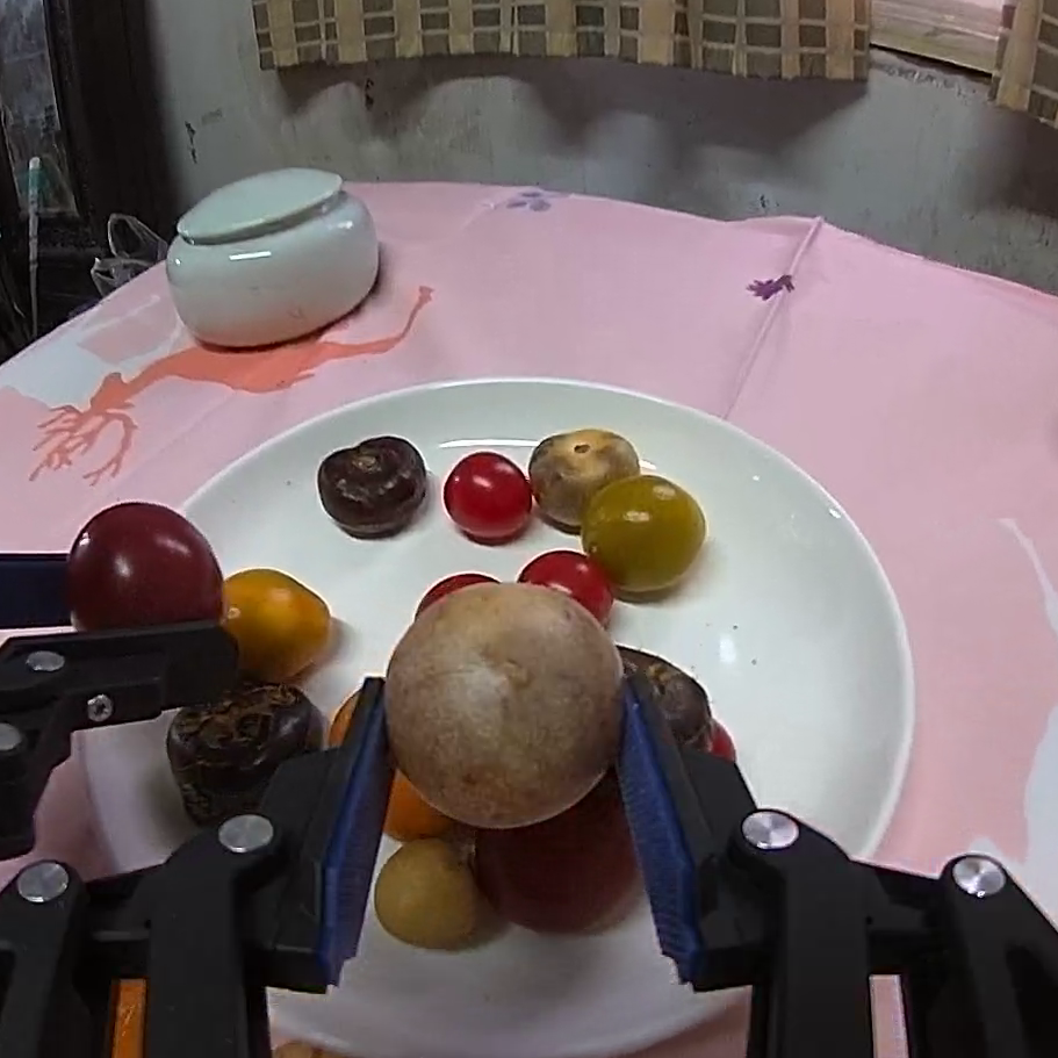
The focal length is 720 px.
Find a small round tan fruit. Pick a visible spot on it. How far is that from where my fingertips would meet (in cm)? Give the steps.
Where the fingertips would meet: at (517, 714), depth ≈ 12.9 cm
Small round tan fruit: at (504, 683), depth ≈ 10.0 cm
Forward = object depth - fingertip depth = 10.0 - 12.9 = -2.9 cm
Right of the fingertips ≈ -0.2 cm
Down from the fingertips ≈ -1.3 cm
Total distance = √(forward² + right² + down²) = √((-2.9)² + (-0.2)² + (-1.3)²) = 3.2 cm
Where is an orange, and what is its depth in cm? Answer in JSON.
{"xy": [278, 626], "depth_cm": 20.7}
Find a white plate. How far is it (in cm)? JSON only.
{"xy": [787, 620], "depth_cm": 22.4}
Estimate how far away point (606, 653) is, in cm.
10.9
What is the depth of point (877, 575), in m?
0.205
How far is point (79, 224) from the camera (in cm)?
118.5
